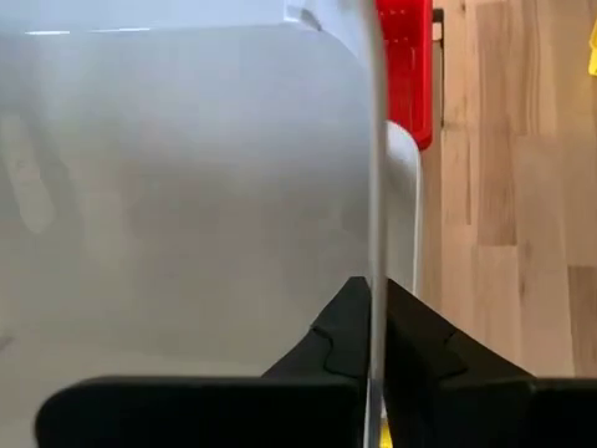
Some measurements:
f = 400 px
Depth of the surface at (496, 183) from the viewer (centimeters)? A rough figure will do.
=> 40 centimeters
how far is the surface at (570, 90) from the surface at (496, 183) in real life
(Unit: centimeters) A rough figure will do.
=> 13 centimeters
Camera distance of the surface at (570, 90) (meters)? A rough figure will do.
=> 0.40 meters
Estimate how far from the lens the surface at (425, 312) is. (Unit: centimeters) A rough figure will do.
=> 8 centimeters
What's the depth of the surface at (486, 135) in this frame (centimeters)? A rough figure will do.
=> 42 centimeters
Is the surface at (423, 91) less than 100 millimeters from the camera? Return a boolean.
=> false
